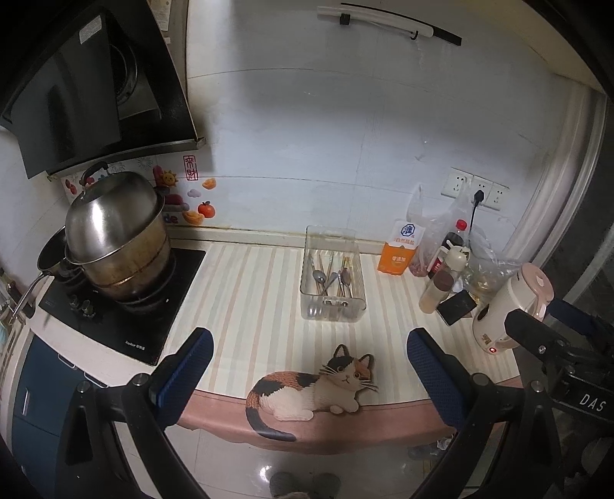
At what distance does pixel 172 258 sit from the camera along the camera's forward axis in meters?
0.586

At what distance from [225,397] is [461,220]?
2.415 ft

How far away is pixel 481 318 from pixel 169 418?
28.20 inches

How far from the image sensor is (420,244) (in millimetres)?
650

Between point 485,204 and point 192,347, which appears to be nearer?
point 192,347

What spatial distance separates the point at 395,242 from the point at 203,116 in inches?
24.62

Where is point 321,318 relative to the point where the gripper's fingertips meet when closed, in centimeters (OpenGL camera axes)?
(3.4, -10.7, -43.1)

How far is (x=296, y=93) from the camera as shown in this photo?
44.2 centimetres

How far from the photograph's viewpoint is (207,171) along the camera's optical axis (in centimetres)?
59.2

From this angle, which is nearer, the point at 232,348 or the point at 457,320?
the point at 232,348

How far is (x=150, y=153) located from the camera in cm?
44.7

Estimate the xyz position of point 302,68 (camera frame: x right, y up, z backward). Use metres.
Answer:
(-0.013, 0.428, -0.397)

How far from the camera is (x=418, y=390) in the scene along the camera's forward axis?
0.436 meters

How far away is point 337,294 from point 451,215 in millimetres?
409

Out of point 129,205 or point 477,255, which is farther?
point 477,255

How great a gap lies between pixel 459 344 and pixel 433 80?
68.5 cm

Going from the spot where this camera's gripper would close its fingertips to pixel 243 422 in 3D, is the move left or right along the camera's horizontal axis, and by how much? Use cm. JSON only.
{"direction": "left", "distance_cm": 12.8}

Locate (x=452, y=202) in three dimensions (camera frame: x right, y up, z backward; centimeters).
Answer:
(43.7, 17.5, -59.9)

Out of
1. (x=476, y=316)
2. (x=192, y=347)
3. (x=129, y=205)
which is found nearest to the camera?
(x=192, y=347)

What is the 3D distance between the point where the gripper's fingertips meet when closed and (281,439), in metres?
0.393

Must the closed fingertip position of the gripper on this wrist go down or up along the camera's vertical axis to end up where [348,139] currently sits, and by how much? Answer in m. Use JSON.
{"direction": "up", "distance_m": 0.330}

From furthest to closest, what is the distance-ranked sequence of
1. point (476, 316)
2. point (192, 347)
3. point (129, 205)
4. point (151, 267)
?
point (476, 316) > point (151, 267) > point (129, 205) > point (192, 347)

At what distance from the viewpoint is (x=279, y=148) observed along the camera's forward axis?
54.3 centimetres

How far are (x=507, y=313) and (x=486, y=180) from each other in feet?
1.279

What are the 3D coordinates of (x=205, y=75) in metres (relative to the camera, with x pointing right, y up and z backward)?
(-0.247, 0.447, -0.398)

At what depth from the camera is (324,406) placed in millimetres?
413

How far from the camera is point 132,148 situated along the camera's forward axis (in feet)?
1.420
